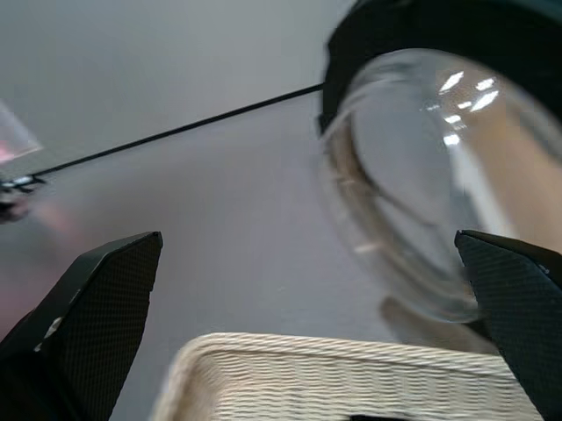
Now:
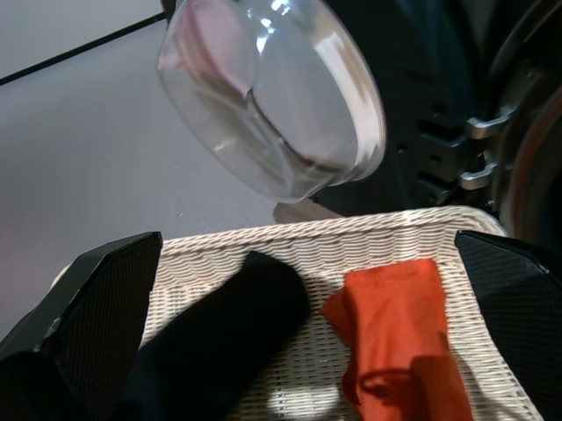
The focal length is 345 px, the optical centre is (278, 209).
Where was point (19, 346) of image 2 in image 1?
on the gripper
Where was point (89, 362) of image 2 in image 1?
on the gripper
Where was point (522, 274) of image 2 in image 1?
on the gripper
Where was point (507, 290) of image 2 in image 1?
on the gripper
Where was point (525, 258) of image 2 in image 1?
on the gripper
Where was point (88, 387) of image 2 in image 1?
on the gripper
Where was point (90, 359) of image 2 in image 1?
on the gripper
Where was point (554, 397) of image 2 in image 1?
on the gripper
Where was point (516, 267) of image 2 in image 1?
on the gripper
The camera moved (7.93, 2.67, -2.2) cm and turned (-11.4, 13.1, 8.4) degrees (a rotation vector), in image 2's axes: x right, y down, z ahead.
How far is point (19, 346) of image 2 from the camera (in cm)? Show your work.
Match in image 1: it moves with the camera, so can't triangulate
Depth by eye ≈ 5.6 cm
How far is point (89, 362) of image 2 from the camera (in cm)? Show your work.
Match in image 1: it moves with the camera, so can't triangulate
Depth by eye ≈ 6.7 cm
